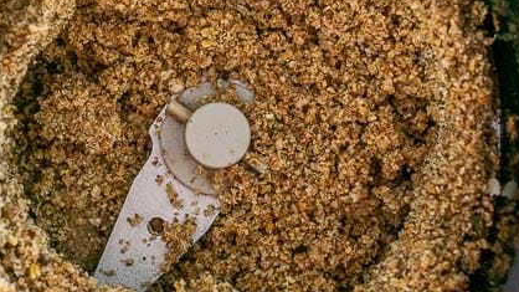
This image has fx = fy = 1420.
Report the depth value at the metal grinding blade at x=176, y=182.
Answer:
0.217 m.
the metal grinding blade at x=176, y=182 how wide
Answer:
0.013 m.
